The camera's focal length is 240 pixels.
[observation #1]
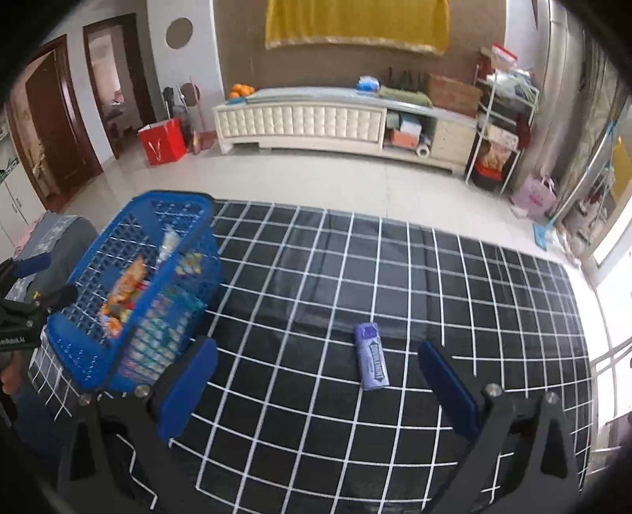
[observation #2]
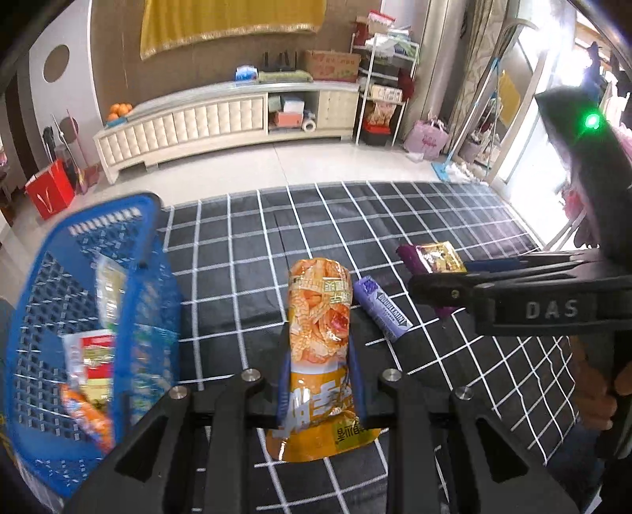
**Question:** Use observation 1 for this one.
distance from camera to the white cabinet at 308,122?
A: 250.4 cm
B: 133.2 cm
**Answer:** B

